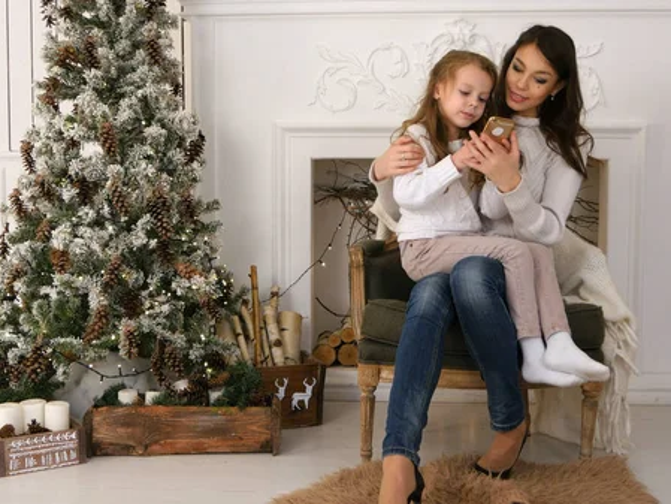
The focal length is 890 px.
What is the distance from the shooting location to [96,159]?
2782 mm

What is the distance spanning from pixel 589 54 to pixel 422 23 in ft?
2.03

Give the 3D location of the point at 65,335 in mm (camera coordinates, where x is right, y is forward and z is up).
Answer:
(-844, 2753, -261)

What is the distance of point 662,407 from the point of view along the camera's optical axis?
10.8 ft

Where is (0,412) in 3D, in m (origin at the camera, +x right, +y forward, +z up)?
(-0.96, 2.52, -0.46)

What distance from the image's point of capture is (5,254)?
296 centimetres

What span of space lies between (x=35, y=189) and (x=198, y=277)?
0.59 metres

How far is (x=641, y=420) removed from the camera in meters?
3.10

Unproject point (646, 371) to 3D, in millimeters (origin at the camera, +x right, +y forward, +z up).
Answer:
(1164, 3333, -448)

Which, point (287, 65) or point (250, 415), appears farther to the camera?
point (287, 65)

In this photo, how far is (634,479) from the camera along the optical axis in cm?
241

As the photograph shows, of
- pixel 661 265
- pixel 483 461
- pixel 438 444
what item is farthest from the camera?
pixel 661 265

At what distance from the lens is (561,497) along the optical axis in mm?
2236

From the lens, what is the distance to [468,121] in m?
2.45

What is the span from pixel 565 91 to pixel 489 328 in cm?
80

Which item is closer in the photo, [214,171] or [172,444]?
[172,444]

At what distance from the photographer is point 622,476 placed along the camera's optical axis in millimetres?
2424

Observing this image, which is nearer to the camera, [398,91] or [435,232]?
[435,232]

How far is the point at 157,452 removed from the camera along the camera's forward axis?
2.62m

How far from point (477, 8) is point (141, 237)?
58.4 inches

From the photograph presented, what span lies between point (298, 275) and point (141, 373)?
0.77m

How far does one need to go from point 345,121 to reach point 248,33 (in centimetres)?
49

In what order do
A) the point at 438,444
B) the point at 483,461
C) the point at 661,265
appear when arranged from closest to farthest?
the point at 483,461, the point at 438,444, the point at 661,265
